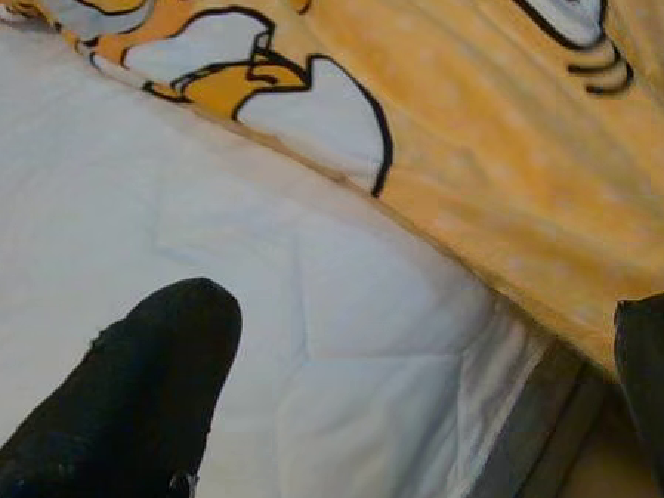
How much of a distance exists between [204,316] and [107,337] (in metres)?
0.01

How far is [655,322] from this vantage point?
87 mm

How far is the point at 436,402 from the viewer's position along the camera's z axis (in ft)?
1.10

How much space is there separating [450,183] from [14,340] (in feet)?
0.94

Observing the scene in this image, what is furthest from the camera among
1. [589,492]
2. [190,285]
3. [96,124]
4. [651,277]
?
[589,492]

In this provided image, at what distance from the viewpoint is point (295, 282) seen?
1.135ft

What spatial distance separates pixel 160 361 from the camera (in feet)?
0.25

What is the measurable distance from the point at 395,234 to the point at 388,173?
0.04 m

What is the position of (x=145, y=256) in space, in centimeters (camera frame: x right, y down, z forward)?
(-11.8, 0.5, 38.9)

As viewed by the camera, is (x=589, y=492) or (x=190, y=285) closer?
(x=190, y=285)

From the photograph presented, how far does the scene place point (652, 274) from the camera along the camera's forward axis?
1.004 ft

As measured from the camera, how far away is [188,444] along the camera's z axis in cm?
7.9

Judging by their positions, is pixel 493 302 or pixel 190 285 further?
pixel 493 302

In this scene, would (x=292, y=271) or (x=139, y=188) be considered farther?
(x=139, y=188)

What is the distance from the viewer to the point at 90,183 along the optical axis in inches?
17.53

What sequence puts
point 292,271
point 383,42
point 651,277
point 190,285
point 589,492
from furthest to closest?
point 589,492 → point 383,42 → point 292,271 → point 651,277 → point 190,285

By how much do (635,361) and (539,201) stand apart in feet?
0.83

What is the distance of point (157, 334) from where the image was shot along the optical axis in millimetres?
79

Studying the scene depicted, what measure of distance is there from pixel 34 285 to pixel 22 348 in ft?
0.15

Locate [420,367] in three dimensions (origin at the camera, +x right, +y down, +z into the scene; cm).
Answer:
(5.0, 6.6, 33.2)

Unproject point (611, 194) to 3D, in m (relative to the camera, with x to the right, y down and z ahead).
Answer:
(0.155, -0.030, 0.322)

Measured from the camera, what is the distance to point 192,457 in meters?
0.08

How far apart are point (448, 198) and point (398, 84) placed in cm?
9.6
